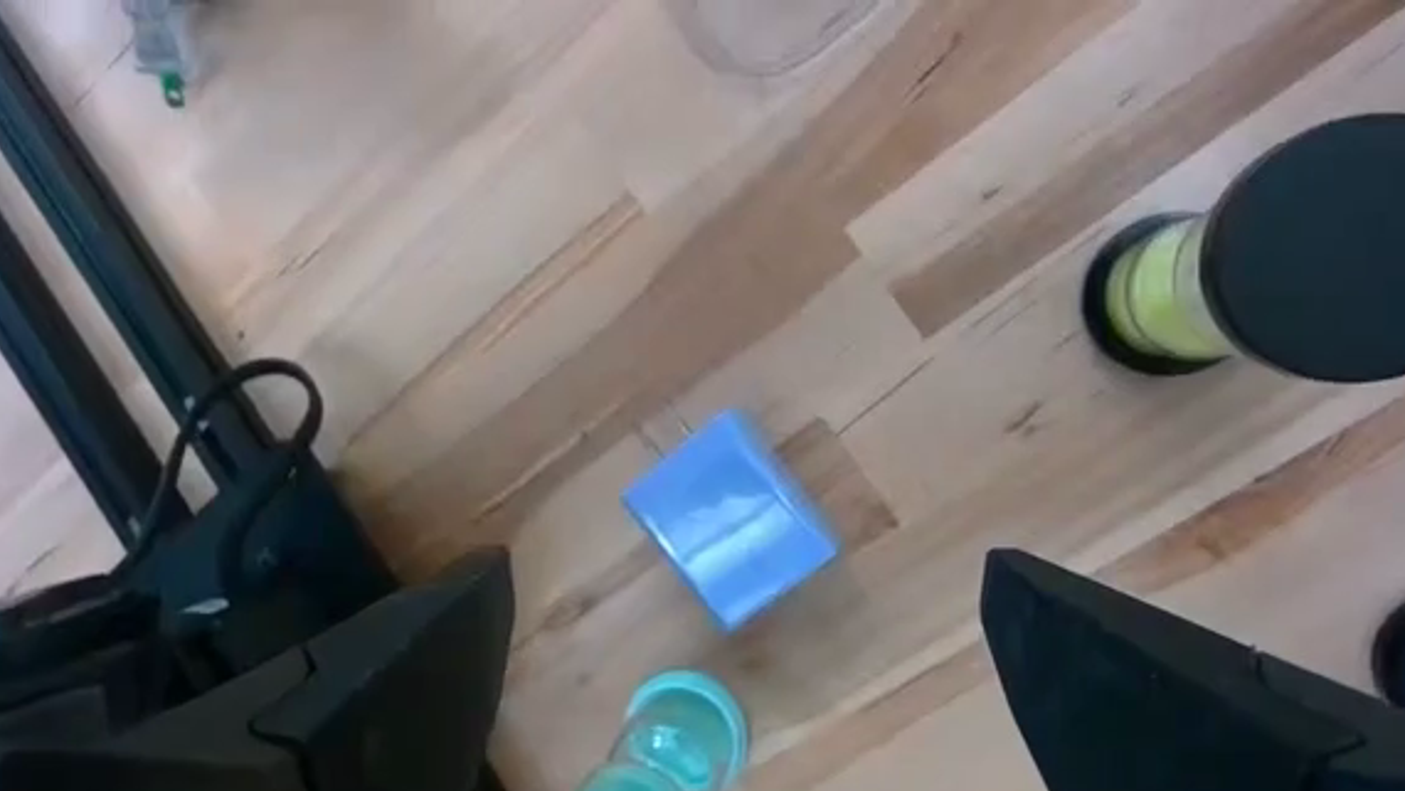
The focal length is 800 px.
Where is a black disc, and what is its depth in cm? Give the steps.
Position in the image: (1329, 235)
Opposite edges: (1327, 124), (1327, 380)
Span in pixels = 380 - 124 = 256 px
Actual span ≈ 4.4 cm
Depth = focal length · actual span / span in pixels = 800 · 4.4 / 256 = 13.8 cm
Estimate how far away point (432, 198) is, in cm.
29.1
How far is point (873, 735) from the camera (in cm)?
26.7
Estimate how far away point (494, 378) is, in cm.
29.2
